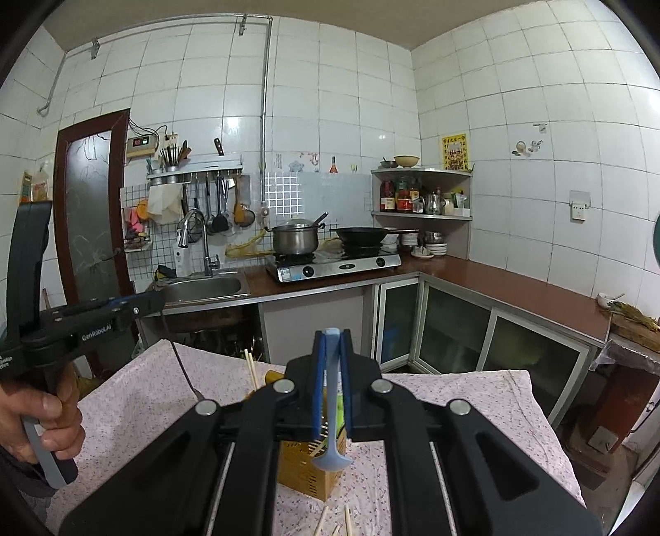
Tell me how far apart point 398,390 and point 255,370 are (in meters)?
0.583

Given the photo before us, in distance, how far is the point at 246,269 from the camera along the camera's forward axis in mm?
1479

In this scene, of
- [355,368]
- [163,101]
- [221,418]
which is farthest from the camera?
[163,101]

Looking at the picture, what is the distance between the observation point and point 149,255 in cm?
128.6

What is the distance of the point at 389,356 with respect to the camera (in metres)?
1.515

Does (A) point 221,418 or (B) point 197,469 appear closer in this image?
(B) point 197,469

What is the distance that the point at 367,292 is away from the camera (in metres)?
1.349

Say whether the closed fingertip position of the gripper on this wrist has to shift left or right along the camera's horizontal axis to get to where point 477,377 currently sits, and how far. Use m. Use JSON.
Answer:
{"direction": "right", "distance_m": 0.357}

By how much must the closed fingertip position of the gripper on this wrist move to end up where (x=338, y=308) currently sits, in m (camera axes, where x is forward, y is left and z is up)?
(1.186, -0.036, -0.161)

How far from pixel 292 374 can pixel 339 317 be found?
1.268 m

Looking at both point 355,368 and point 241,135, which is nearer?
point 355,368

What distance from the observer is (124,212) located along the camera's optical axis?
3.722ft

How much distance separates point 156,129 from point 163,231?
0.665m

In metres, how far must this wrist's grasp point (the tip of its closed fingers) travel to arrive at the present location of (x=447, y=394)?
0.487

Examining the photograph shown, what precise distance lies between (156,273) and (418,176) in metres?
1.890

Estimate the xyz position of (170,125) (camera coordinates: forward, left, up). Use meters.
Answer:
(1.145, 0.991, 0.895)

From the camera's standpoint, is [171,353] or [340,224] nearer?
[171,353]

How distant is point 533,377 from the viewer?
31.13 inches

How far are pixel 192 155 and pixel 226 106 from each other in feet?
1.267

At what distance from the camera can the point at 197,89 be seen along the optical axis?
1146mm

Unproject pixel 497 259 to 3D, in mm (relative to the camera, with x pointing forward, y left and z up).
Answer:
(1461, -1136, 76)

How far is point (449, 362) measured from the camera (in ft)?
4.276

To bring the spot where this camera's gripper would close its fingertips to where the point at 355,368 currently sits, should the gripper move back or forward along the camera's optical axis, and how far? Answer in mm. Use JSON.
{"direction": "back", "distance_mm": 43}

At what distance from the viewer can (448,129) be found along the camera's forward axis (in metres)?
1.623

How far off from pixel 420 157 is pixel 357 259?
1300mm

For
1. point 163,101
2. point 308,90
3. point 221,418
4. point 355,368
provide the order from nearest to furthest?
point 221,418 → point 355,368 → point 163,101 → point 308,90

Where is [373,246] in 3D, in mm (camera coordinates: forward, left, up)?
(1456, -244, 142)
